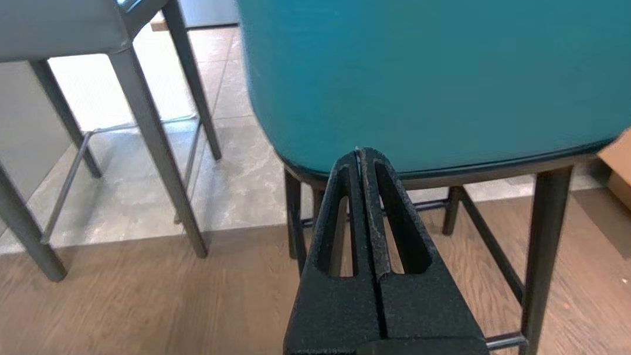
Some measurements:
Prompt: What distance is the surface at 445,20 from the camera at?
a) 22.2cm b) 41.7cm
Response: a

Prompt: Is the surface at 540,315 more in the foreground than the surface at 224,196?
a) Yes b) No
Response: a

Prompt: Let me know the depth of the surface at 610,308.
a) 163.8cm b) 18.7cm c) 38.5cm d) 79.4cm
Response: d

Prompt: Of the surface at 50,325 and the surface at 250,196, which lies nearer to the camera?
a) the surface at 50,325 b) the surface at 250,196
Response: a

